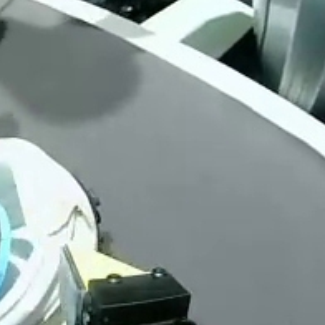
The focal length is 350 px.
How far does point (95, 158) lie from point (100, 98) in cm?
7.2

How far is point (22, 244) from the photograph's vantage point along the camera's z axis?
0.134m

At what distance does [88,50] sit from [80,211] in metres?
0.272

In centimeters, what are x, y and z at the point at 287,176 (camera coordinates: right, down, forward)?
(10.7, 1.4, 28.3)

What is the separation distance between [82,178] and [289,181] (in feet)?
0.561

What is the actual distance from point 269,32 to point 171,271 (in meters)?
0.548

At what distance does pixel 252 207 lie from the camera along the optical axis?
264mm

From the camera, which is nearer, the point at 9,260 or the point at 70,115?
the point at 9,260

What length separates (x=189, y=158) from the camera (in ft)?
0.948

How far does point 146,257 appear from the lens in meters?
0.236

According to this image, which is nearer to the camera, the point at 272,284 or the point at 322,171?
the point at 272,284

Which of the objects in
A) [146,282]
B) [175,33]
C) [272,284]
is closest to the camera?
[146,282]

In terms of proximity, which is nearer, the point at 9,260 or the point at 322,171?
the point at 9,260

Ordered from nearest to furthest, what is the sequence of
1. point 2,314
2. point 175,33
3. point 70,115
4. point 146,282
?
point 146,282
point 2,314
point 70,115
point 175,33

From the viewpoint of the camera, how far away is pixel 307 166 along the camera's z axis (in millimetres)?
290

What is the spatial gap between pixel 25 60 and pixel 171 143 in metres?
0.198

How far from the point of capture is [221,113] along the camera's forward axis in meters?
0.322

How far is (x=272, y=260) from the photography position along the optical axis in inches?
9.39

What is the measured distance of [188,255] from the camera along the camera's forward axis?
0.783 ft

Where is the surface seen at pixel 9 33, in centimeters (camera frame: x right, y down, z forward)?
(-19.0, -16.5, 39.5)

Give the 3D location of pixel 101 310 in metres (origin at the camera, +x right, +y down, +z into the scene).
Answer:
(-0.012, 0.036, 0.080)

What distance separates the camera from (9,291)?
0.420 feet

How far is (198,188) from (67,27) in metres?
0.271
